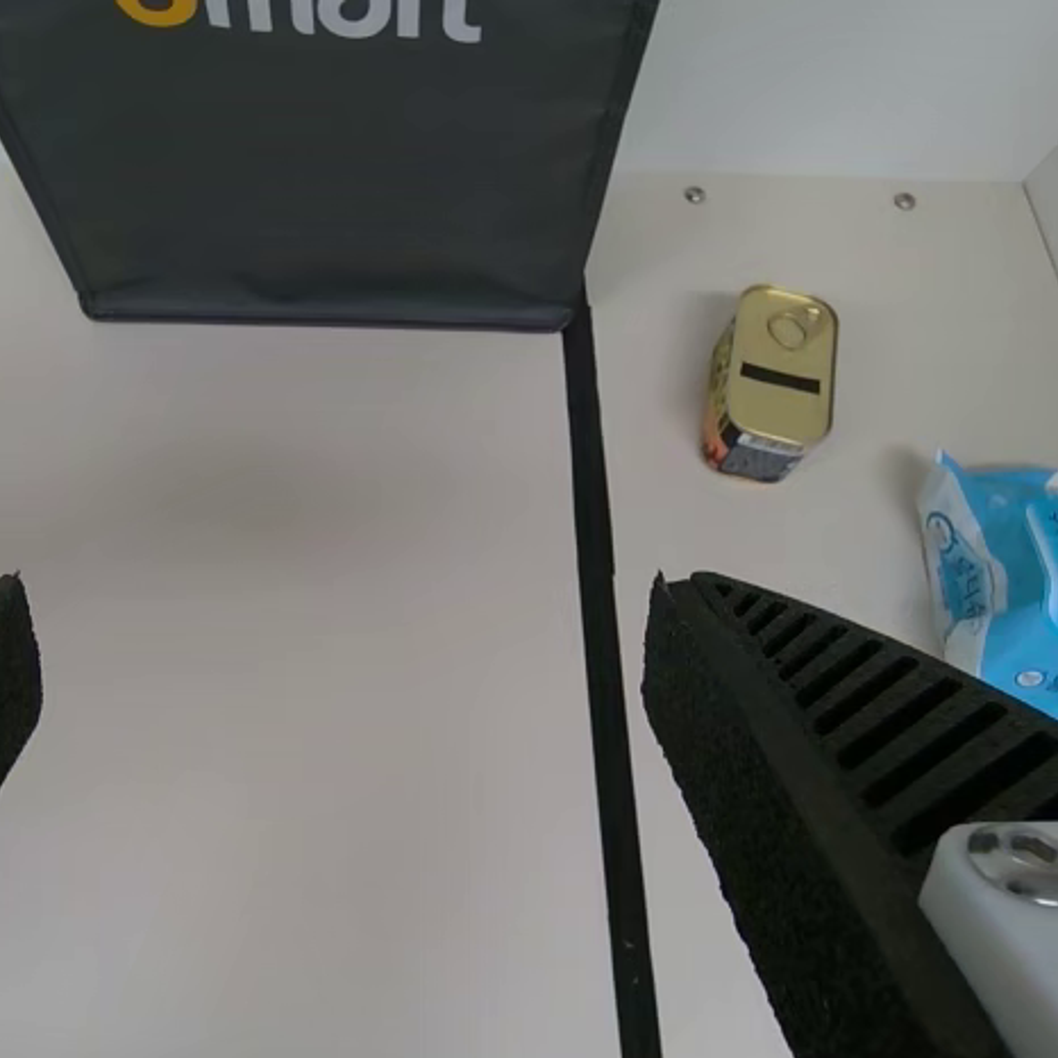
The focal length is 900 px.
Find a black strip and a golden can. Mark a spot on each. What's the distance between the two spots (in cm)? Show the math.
Black strip: at (639, 1027), depth ≈ 38.5 cm
Golden can: at (775, 362), depth ≈ 47.5 cm
Offset across the image ≈ 32.2 cm
Depth offset = 47.5 − 38.5 = 9.0 cm
Distance = √(offset across the image² + depth offset²) = √(32.2² + 9.0²) = 33.4 cm
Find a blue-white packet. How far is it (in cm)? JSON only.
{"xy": [1022, 546], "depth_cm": 42.2}
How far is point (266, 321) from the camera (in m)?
0.533
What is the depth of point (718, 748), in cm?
9.2
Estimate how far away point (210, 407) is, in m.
0.511
